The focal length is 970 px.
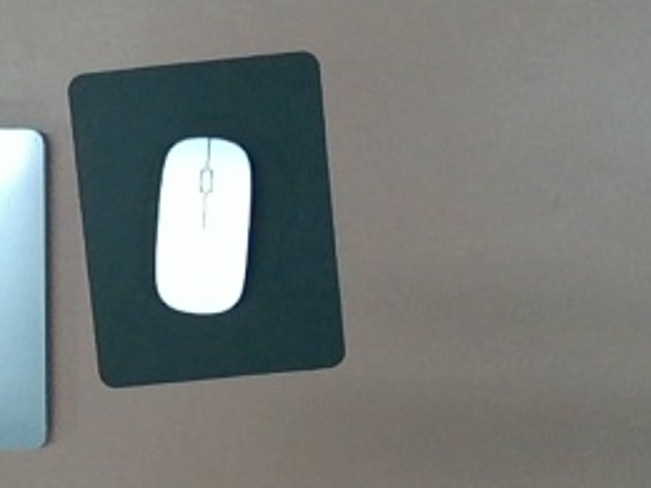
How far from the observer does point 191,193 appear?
605 mm

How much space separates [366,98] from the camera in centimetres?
63.9

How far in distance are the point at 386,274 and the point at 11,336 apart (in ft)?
0.818

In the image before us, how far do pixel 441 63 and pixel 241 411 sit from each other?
0.263 metres

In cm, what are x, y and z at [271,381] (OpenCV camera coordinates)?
(-3.7, 9.1, 64.6)

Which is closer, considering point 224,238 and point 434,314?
point 224,238

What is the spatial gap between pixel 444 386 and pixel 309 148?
7.16 inches

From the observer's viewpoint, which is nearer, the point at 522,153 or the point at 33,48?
the point at 33,48

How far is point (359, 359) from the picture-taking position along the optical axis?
651 millimetres

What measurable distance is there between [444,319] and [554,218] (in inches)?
3.84

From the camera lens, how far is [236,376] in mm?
643

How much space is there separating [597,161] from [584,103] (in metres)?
0.039

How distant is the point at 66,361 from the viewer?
62.9 cm

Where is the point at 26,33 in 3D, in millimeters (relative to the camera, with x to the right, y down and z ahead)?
(-194, -136, 610)

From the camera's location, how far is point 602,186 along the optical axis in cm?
66.1

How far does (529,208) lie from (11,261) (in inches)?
13.40

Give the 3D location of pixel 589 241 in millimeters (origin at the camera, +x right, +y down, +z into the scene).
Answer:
(172, -2, 663)

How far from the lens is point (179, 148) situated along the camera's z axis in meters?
0.606

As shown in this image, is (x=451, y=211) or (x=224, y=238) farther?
(x=451, y=211)

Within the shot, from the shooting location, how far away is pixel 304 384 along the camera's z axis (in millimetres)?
648

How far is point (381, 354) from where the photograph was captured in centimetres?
65.3
